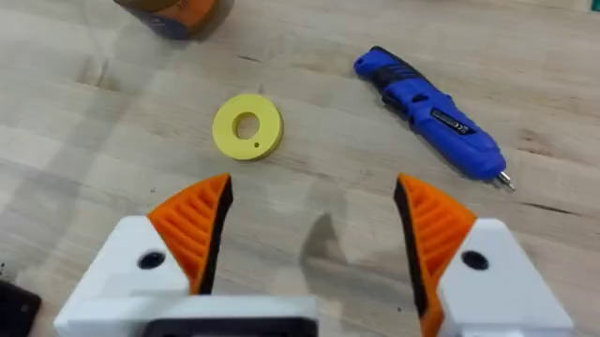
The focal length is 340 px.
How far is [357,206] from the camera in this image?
0.409m

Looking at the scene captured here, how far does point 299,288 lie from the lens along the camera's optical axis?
0.398m

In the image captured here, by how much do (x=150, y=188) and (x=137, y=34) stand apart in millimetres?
241

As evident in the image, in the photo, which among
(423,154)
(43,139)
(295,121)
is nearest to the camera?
(423,154)

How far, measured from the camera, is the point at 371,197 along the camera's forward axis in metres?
0.409

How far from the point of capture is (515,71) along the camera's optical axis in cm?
41.6

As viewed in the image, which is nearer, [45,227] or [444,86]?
[444,86]

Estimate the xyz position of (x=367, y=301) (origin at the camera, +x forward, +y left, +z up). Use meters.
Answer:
(0.384, -0.072, -0.156)

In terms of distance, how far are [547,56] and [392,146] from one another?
0.712 feet

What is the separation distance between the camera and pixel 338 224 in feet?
1.338

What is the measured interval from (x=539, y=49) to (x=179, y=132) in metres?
0.471

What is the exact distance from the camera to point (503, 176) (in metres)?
0.387

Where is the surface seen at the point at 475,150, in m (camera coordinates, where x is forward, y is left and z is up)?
(0.362, -0.182, 0.014)

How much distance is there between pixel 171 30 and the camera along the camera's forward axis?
1.541 ft

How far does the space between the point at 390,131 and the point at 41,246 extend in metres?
0.486

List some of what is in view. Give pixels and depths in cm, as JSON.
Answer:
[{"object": "blue screwdriver", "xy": [431, 112], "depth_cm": 38.2}]

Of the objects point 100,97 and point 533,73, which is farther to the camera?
point 100,97

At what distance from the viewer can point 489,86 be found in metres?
0.417
